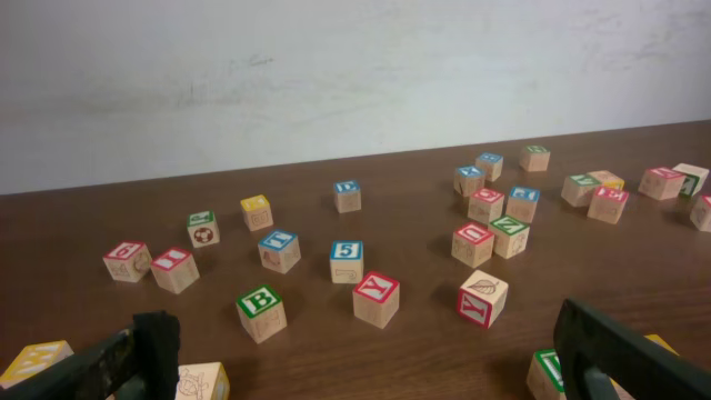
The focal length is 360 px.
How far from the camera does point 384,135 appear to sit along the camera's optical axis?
619mm

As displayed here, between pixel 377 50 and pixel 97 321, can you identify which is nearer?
pixel 97 321

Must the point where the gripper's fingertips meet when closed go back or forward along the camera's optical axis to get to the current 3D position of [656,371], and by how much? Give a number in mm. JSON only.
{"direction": "back", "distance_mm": 33}

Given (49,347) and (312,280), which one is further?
(312,280)

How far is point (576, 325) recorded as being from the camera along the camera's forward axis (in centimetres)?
8.3

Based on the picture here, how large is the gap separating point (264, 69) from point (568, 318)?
1.773 feet

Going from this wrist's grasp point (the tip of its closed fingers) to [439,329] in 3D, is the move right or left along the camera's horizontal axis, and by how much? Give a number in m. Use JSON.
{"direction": "right", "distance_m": 0.071}

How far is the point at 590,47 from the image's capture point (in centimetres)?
59.4

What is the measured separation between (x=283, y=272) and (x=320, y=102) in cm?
30.8

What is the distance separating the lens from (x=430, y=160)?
0.60 metres

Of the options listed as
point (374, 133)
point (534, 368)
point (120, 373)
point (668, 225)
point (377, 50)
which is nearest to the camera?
point (120, 373)

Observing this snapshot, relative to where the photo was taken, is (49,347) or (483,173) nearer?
(49,347)

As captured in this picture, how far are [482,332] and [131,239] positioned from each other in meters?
0.41

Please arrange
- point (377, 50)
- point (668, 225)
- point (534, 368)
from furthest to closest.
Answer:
1. point (377, 50)
2. point (668, 225)
3. point (534, 368)

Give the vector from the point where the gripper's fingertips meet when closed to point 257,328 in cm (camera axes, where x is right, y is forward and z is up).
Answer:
(-7.9, 19.7, -7.0)

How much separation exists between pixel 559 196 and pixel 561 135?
9.71 inches

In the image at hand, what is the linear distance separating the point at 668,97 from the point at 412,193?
1.822ft

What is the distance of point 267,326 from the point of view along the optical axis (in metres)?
0.30

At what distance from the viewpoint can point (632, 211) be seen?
441mm

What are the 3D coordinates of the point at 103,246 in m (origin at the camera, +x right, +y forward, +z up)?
(-0.307, 0.435, -0.056)

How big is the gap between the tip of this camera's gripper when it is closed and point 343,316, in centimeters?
23.5

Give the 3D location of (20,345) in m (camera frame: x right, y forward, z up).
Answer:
(-0.291, 0.310, -0.125)

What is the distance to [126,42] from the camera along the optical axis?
49.6cm

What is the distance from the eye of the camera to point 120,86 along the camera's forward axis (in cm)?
52.2

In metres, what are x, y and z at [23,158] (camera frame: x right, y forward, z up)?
(-0.514, 0.552, 0.065)

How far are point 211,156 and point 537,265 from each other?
1.638 feet

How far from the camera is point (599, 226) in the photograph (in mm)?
416
